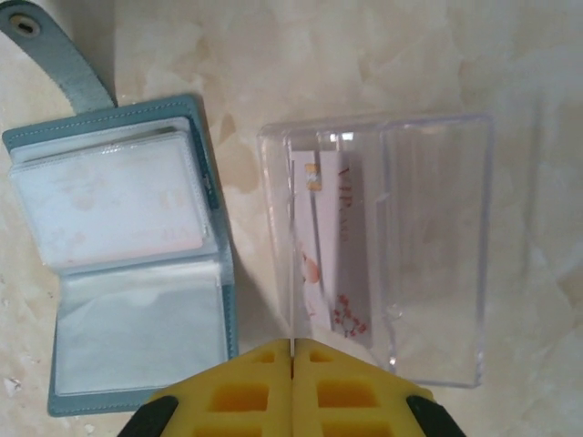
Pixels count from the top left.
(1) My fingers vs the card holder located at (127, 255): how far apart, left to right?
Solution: Estimate: 8.6 cm to the left.
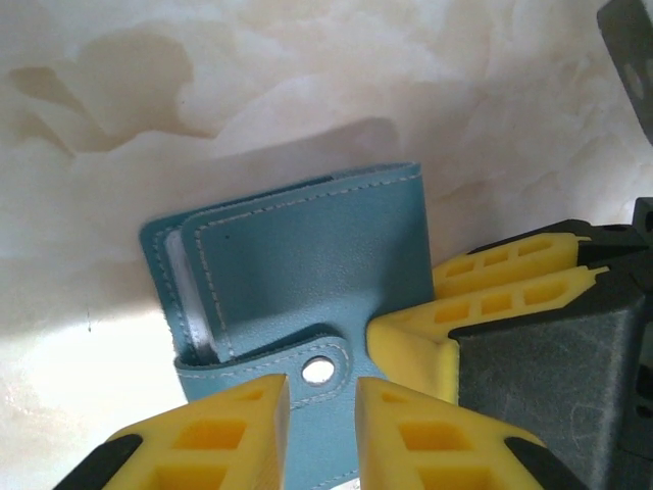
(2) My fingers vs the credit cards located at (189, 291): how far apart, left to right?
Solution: Estimate: 3.7 cm to the left.
